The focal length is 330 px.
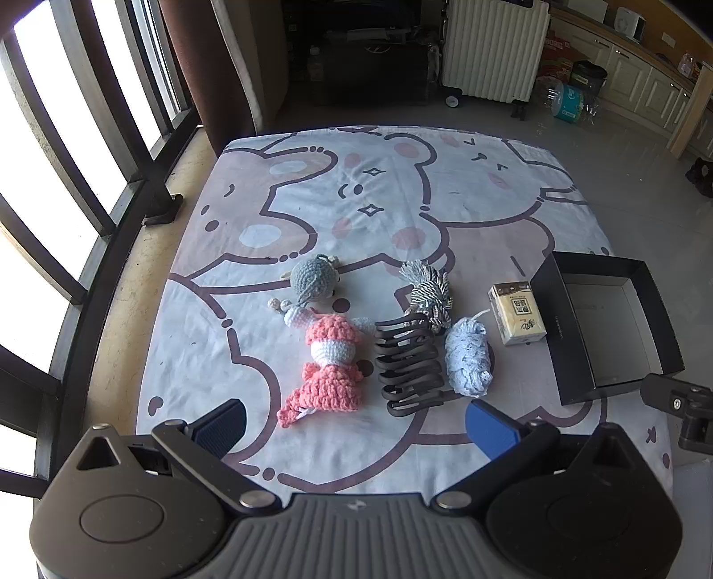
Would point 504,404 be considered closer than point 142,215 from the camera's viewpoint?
Yes

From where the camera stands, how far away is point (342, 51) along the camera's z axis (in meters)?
0.80

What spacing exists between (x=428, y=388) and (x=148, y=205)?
22.50 inches

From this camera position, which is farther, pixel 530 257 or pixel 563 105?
pixel 563 105

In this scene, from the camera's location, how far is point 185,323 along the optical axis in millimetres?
407

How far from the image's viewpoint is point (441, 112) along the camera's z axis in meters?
0.98

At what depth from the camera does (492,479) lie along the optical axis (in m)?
0.06

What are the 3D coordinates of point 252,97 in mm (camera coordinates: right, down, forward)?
(-206, -461, 533)

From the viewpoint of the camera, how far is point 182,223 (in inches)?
22.66

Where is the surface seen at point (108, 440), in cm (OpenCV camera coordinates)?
(-6.8, 3.2, 7.0)

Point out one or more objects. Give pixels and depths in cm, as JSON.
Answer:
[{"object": "pink crocheted doll", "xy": [328, 365], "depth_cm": 33.4}, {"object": "black wavy plastic rack", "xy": [408, 363], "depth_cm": 32.5}]

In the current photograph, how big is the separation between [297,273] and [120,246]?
0.33 meters

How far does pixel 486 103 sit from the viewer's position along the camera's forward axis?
1.03 metres

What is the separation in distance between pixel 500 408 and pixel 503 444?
27.2cm

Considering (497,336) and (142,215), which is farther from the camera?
(142,215)

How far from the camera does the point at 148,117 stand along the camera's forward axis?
0.50 meters

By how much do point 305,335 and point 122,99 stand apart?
526mm

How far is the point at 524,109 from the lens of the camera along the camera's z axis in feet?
3.13
